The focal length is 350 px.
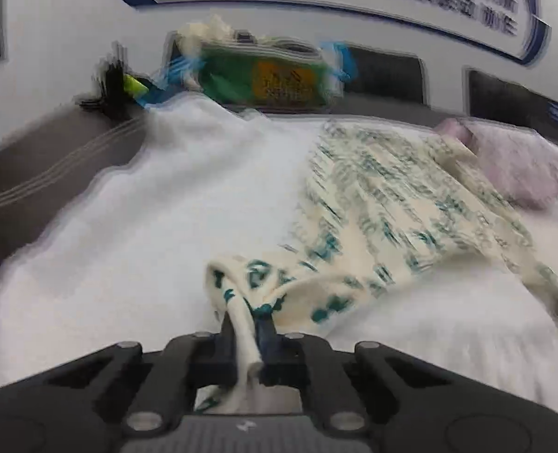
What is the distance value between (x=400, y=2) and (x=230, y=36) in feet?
5.31

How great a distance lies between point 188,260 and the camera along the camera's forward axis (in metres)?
0.26

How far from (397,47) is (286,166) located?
2.67 metres

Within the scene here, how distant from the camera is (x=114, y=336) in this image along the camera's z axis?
18.7cm

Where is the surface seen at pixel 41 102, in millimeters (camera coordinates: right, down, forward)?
(-1978, -1084, 2281)

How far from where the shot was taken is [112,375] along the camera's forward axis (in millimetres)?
74

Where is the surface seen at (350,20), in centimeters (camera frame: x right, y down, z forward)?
(60.5, -163.9, 236.4)

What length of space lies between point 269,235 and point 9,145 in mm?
600

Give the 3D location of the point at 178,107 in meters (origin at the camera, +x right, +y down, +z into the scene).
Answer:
(-0.145, -0.176, 0.472)

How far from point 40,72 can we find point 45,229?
2.87m

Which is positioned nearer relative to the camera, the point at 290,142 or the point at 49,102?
the point at 290,142

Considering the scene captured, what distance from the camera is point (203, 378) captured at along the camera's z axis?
0.10 m

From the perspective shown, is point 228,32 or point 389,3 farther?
point 389,3

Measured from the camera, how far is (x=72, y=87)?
237.1 centimetres

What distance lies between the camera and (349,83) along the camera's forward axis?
1682 millimetres

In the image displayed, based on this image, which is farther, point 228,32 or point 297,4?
point 297,4

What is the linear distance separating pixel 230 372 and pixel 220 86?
2.340 ft

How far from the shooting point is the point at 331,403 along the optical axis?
0.226 feet

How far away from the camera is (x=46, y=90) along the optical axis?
2302mm

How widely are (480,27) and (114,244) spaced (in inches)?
135.69

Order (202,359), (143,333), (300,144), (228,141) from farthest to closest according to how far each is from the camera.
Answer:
(300,144) → (228,141) → (143,333) → (202,359)

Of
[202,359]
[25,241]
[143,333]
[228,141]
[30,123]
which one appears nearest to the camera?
[202,359]

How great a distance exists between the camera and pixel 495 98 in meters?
1.54
